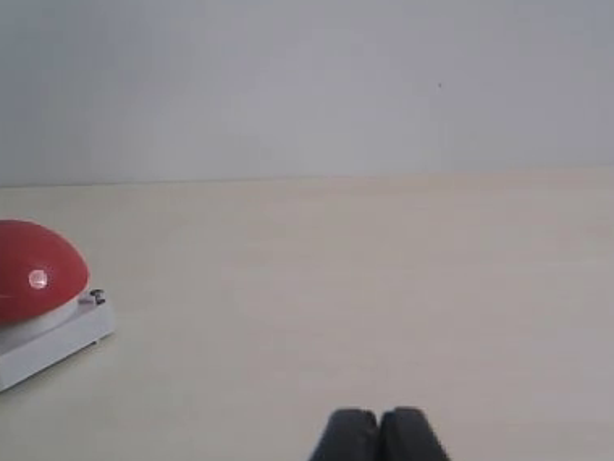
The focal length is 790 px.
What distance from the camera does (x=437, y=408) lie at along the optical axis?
1.381 feet

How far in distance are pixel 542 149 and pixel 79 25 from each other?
1.292ft

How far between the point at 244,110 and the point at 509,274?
27.0 cm

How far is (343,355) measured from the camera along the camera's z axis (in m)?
0.47

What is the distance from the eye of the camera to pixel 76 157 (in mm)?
703

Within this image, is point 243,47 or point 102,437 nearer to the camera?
point 102,437

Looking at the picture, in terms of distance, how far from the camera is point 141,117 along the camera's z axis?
0.68 meters

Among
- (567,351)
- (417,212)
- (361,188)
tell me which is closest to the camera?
(567,351)

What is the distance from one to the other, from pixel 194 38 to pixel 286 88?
0.08 metres

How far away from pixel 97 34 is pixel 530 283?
386 mm

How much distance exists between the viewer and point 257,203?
0.66 meters

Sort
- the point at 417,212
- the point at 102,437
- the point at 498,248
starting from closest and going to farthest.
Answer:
the point at 102,437 → the point at 498,248 → the point at 417,212

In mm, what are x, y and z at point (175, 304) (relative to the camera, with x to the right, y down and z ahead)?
(-86, 49, 531)

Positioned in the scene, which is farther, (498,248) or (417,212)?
(417,212)

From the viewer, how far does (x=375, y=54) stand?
0.65 metres

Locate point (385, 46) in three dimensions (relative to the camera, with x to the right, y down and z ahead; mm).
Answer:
(64, -149, 644)

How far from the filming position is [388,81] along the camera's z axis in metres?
0.66

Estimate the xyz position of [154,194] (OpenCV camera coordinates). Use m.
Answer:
(-0.129, -0.030, 0.690)

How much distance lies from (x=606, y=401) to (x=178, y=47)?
424 millimetres

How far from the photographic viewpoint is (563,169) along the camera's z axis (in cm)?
69.4

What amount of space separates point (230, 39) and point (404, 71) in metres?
0.14

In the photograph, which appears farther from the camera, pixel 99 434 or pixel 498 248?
pixel 498 248

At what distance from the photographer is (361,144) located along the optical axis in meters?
0.69
